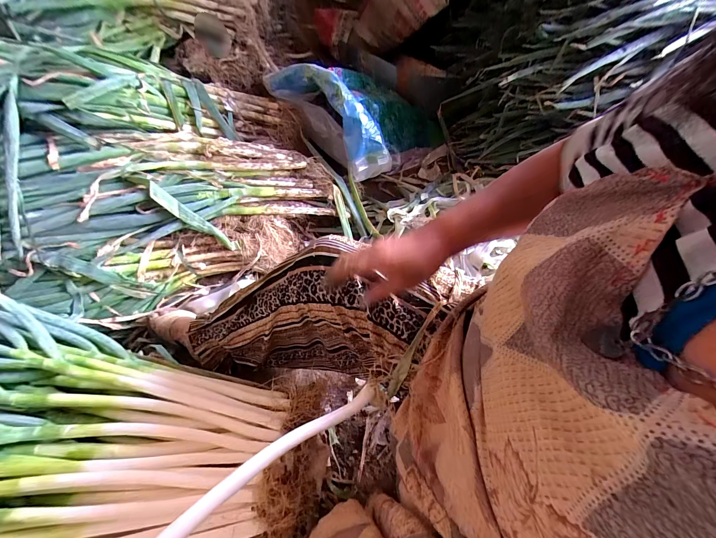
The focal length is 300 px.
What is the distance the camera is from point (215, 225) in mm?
731

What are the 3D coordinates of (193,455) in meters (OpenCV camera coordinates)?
(-0.241, 0.273, 0.445)

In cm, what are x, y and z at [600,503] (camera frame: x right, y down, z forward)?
(10.6, 10.2, 13.2)

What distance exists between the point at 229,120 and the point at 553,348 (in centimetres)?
91.2

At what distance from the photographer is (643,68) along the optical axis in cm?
67.9

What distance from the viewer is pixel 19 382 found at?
0.473 meters

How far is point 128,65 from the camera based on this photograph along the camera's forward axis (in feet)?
2.408

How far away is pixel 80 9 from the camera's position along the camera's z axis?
80.2 cm

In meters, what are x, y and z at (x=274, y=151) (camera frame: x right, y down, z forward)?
(-0.223, -0.314, 0.807)

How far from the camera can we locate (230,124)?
819 millimetres

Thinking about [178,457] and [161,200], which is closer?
[178,457]

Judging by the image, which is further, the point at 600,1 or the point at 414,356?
the point at 600,1

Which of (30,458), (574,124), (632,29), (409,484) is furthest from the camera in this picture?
(574,124)

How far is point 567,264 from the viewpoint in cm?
17.1

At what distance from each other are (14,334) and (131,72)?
617mm

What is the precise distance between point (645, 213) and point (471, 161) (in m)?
0.851

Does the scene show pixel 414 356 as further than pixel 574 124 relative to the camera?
No

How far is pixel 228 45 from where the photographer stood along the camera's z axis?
87.8 cm

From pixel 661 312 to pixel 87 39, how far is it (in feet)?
4.225

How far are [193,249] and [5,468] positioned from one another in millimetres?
448

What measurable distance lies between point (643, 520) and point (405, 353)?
0.296 m

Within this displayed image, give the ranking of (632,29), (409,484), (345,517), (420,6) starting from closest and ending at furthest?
1. (409,484)
2. (345,517)
3. (632,29)
4. (420,6)

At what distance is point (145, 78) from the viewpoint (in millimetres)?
736
